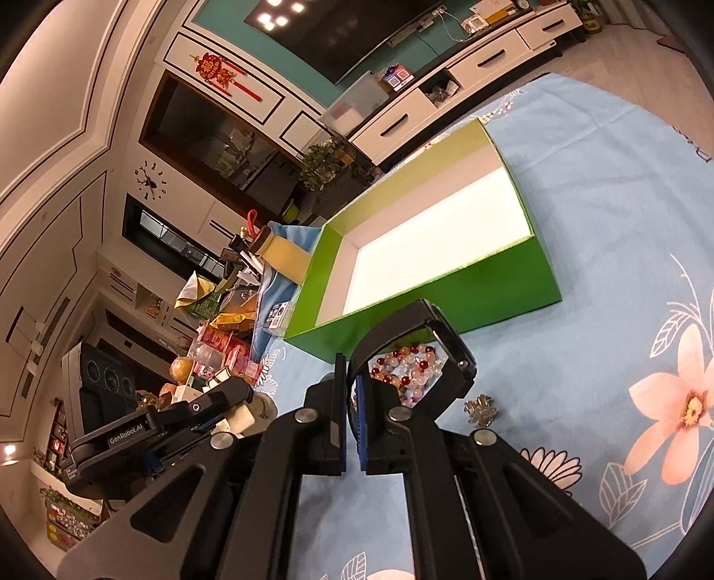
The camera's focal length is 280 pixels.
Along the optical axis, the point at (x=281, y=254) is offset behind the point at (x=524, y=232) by 32.6 cm.
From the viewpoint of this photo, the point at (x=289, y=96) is 166.8 cm away.
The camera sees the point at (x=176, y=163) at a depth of 216.4 cm.
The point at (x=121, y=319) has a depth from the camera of 359.4 cm.
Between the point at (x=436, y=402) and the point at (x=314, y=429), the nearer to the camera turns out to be the point at (x=314, y=429).
